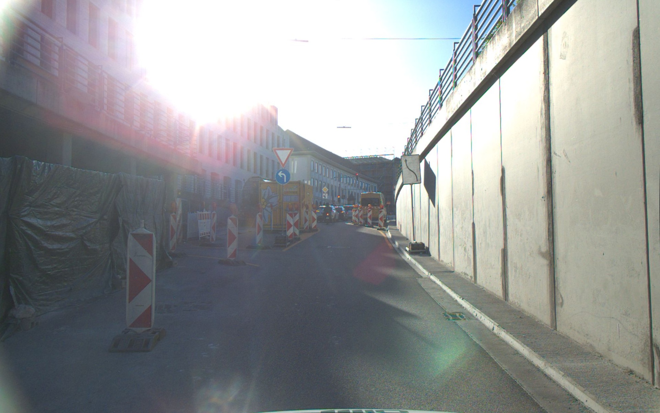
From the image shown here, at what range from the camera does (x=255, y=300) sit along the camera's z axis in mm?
8964

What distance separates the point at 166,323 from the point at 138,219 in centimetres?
514

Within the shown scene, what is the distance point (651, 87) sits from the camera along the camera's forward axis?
455 cm

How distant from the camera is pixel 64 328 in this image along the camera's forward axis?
674cm

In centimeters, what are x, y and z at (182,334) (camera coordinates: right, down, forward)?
(-181, 148, 659)

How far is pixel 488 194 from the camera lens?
9560 mm

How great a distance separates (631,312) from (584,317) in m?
0.98

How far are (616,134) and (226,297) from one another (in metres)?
6.30

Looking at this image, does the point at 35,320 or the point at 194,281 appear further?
the point at 194,281

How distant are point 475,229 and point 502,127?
2545 mm

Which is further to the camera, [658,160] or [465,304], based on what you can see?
[465,304]

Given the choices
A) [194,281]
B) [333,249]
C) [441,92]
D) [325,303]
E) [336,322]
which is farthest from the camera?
[333,249]

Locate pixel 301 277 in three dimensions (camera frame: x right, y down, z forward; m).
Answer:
(-0.72, 1.50, 11.79)

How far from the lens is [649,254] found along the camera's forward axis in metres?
4.61

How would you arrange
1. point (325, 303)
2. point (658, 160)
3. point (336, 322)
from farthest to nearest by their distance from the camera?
point (325, 303) → point (336, 322) → point (658, 160)

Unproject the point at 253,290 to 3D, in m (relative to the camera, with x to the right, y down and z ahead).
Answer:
(-1.45, 1.48, 9.91)

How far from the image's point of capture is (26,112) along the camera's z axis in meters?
10.9

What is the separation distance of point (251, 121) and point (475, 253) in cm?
6128

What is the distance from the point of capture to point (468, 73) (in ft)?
34.4

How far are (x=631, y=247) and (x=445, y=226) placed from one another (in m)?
8.98

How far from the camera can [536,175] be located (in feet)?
23.7

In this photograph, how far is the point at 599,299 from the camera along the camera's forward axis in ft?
18.1

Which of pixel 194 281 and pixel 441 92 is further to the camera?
pixel 441 92
